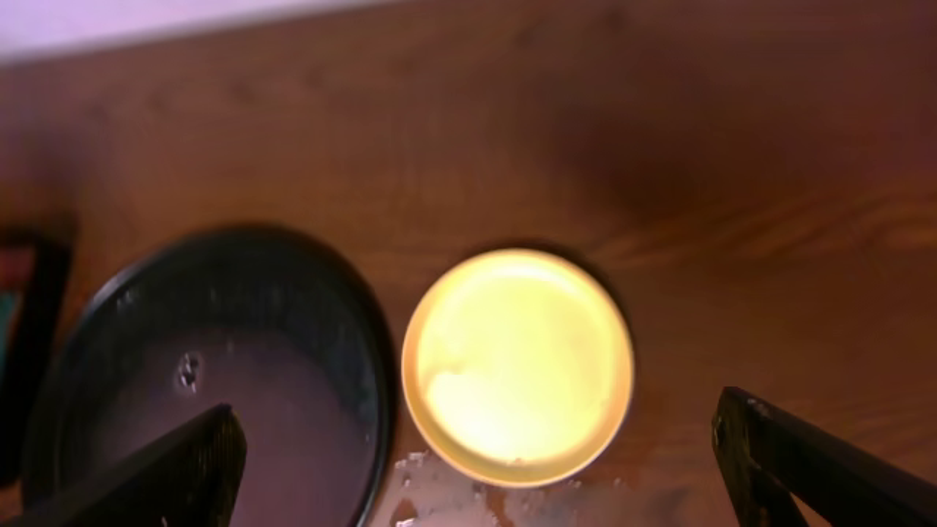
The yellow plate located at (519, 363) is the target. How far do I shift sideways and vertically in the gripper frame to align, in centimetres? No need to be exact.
Right: 5 cm; down: 18 cm.
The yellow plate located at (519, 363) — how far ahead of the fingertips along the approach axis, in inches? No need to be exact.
10 in.
